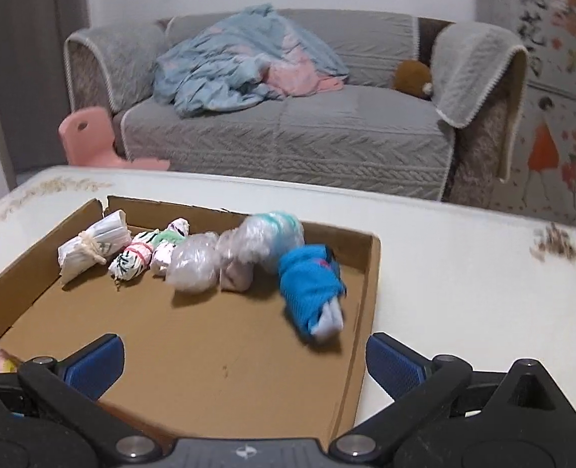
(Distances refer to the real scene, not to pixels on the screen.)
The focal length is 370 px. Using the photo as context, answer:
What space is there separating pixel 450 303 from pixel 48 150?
2294mm

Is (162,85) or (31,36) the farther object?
(31,36)

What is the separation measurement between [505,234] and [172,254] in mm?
405

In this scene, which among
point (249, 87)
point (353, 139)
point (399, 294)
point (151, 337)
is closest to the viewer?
point (151, 337)

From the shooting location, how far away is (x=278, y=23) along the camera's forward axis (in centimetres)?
142.0

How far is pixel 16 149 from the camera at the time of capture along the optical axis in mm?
1820

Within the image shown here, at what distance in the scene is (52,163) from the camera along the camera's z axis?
76.21 inches

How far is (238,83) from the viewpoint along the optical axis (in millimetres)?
1212

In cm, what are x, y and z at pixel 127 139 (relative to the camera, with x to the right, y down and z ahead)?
(-57.1, -35.0, 124.0)

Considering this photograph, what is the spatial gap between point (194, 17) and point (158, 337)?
5.595ft

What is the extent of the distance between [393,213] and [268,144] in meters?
0.771

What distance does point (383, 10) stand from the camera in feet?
4.709

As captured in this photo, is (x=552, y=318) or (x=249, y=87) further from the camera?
(x=249, y=87)

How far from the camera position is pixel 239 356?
10.58 inches

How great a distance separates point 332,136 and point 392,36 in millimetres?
689

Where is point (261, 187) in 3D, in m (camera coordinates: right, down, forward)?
(-0.037, -0.066, 0.526)

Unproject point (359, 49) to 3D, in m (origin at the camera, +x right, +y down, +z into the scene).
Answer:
(0.321, -0.790, 1.450)

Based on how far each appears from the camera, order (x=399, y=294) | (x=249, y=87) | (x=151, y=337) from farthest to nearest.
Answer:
(x=249, y=87) → (x=399, y=294) → (x=151, y=337)

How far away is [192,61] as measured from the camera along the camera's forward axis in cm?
129.5

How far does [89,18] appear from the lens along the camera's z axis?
1.600 metres

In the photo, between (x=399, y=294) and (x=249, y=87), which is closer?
(x=399, y=294)

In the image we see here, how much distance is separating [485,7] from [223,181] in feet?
4.840

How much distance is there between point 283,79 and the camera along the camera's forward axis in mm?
1304
